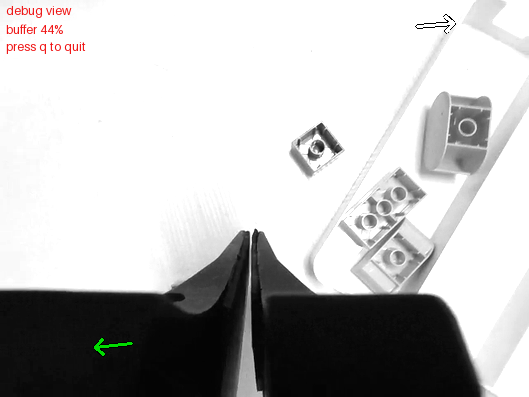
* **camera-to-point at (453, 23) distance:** 0.287 meters
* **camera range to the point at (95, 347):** 0.030 meters
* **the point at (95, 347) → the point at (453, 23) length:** 0.361 meters
